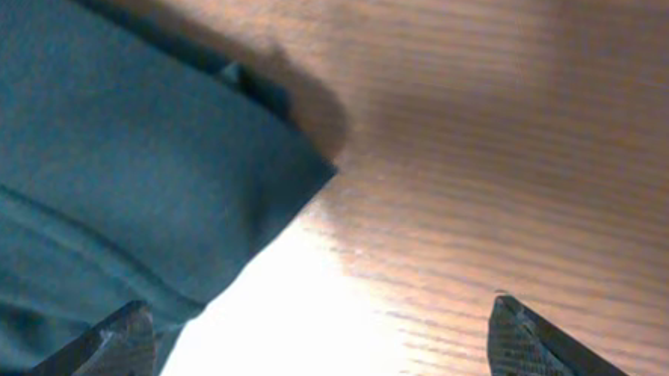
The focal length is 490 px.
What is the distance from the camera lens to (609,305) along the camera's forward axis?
0.170m

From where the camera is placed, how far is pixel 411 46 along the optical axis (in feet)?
0.556

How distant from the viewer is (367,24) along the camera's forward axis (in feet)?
0.556

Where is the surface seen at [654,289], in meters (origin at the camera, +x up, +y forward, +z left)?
(-0.034, 0.170, -0.108)

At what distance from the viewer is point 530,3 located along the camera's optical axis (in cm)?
16.8

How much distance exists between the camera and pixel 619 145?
0.554ft

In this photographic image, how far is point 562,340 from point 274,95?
0.123 meters

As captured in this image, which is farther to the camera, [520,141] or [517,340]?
[520,141]

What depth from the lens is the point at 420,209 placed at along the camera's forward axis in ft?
0.561

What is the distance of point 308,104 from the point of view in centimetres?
17.1

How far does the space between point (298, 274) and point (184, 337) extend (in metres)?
0.046

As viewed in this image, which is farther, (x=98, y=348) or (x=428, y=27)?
(x=428, y=27)

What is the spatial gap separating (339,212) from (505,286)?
0.203 ft

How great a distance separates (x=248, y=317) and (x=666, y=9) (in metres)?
0.179

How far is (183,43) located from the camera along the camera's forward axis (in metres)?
0.171

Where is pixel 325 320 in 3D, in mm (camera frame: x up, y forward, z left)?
(-46, 173, 3)

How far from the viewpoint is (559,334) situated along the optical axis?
3.11 inches

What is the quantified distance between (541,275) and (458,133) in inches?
2.20

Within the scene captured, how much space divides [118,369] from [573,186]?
15.0 centimetres

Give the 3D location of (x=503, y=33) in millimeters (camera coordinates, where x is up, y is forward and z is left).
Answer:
(53, 168, -58)

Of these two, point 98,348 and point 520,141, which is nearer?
point 98,348
